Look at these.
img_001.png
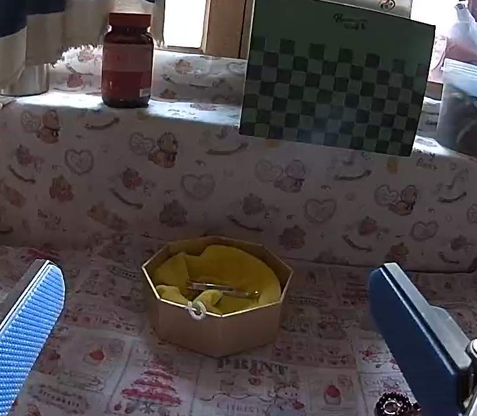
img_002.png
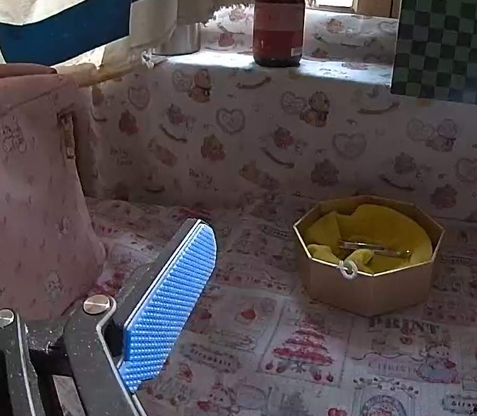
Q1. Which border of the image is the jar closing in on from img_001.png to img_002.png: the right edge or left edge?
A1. Right edge

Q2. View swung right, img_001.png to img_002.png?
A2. No

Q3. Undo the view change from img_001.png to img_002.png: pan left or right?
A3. Right

